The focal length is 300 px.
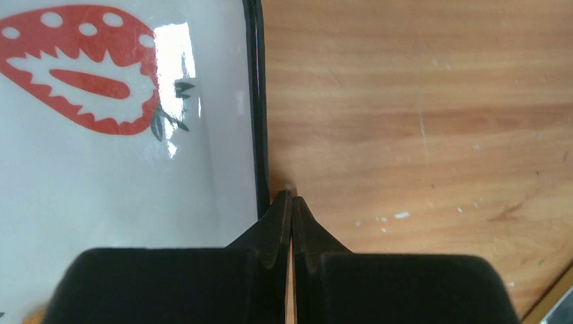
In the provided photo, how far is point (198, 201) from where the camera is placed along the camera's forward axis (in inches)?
5.53

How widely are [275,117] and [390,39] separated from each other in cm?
5.8

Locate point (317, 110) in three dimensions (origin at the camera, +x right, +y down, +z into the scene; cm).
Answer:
(1.4, -2.2, 13.2)

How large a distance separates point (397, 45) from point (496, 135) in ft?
0.255

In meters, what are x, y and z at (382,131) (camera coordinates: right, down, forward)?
(0.045, -0.015, 0.141)

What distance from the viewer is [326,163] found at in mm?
143

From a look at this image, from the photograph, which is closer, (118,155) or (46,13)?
(46,13)

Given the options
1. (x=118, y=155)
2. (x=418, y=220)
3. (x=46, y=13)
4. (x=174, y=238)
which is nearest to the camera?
(x=46, y=13)

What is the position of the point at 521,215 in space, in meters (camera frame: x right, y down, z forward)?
(0.148, 0.034, 0.184)

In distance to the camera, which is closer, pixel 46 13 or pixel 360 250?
pixel 46 13

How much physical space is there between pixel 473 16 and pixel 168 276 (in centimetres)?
15.2

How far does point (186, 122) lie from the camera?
0.124 metres

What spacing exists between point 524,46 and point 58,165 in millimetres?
211

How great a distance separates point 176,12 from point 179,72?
21 mm

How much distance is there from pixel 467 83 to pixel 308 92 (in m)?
0.077

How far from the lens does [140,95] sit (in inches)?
4.60

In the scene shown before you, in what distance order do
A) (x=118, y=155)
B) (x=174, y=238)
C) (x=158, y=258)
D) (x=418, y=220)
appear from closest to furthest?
(x=158, y=258) → (x=118, y=155) → (x=174, y=238) → (x=418, y=220)

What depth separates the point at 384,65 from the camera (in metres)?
0.128

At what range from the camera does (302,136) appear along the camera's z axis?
0.445 feet

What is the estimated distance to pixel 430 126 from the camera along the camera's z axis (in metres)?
0.145

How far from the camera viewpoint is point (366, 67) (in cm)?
12.7

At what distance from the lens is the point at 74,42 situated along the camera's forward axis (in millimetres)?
106

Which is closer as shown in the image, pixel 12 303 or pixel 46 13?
pixel 46 13
